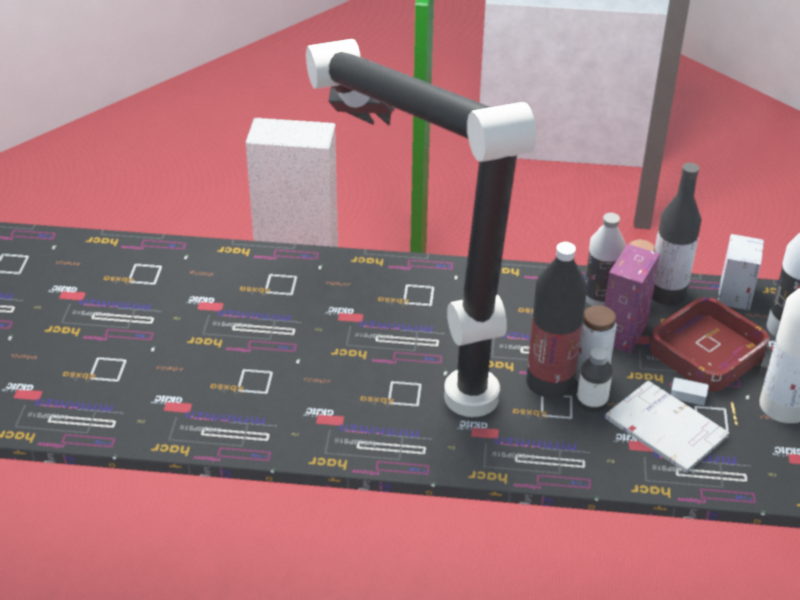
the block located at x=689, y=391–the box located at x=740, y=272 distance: 0.29 meters
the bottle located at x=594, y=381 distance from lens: 2.29 meters
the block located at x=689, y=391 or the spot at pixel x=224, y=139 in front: the block located at x=689, y=391
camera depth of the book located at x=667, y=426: 2.30 meters
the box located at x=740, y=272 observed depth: 2.50 meters
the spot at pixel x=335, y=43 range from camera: 2.28 meters
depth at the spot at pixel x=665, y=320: 2.47 meters
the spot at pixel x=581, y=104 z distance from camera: 4.41 meters
